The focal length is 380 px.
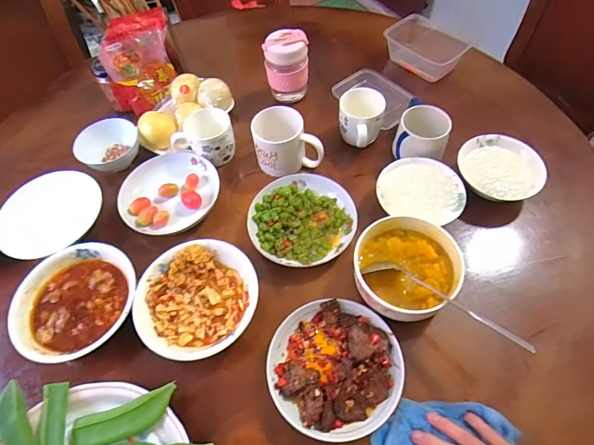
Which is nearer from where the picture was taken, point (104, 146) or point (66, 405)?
point (66, 405)

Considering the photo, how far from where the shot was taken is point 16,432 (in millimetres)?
487

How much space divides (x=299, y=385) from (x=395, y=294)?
0.182 m

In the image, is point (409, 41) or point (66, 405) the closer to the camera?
point (66, 405)

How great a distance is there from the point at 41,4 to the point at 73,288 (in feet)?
2.810

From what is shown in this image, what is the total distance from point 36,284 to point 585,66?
1549 mm

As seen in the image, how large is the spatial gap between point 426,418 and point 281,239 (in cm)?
32.3

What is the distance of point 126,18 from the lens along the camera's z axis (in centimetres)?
75.1

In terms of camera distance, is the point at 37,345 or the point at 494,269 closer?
the point at 37,345

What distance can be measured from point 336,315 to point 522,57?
1164 millimetres

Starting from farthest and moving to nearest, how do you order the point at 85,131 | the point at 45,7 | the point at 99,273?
1. the point at 45,7
2. the point at 85,131
3. the point at 99,273

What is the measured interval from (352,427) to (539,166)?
536 millimetres

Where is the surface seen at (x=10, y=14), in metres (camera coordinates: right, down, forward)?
(-0.669, -0.488, 0.895)

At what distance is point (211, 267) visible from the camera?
59.8cm

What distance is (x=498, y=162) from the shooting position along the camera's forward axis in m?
0.673

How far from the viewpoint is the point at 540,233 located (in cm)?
64.0

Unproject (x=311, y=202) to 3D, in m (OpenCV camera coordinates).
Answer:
(0.025, -0.035, 0.666)

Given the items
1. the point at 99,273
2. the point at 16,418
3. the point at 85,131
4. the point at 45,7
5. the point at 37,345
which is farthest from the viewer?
the point at 45,7

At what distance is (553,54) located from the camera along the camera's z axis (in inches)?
49.33

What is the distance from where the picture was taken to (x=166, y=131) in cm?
75.1

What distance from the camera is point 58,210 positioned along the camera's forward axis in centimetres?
65.2

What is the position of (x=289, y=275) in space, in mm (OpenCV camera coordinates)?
(-11, 84, 606)

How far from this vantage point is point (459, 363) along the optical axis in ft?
1.775
